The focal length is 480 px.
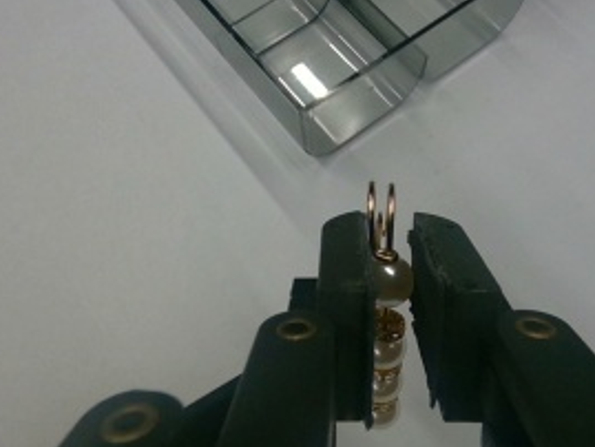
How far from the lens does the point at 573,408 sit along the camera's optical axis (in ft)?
0.158

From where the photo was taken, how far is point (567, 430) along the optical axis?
0.045 metres

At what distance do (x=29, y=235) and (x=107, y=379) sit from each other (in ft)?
0.222

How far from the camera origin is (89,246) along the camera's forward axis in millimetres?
199

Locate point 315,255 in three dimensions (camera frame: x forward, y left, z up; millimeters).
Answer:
(189, -7, -13)

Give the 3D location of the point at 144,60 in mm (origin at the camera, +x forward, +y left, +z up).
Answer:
(228, 69, 75)

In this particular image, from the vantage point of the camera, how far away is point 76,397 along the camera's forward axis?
0.589 feet

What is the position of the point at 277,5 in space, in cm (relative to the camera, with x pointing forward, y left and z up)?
(23.0, 0.9, 10.4)

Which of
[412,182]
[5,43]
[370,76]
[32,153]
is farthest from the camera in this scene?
[5,43]

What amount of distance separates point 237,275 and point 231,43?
88 millimetres

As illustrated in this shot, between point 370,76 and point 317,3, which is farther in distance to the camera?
point 317,3

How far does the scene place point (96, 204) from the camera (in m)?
0.205

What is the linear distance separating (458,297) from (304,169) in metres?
0.142

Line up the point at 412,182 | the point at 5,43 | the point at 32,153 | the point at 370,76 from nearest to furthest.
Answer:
the point at 370,76 → the point at 412,182 → the point at 32,153 → the point at 5,43

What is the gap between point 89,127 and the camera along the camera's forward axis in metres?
0.218

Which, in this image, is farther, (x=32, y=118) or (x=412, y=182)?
(x=32, y=118)

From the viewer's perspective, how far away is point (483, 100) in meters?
0.205

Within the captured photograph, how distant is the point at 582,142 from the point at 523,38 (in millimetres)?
58

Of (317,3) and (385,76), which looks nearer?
(385,76)

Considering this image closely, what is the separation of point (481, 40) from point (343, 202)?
0.097 meters

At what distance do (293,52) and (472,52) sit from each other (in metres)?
0.081

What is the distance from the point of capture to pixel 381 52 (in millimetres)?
213

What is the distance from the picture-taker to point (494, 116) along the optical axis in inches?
7.95
